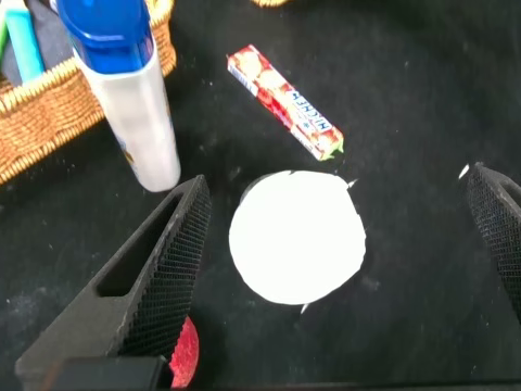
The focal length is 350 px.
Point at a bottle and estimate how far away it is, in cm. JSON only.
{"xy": [107, 27], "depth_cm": 13.5}
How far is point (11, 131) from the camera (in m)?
0.229
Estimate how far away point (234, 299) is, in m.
0.266
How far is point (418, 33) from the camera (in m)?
0.419
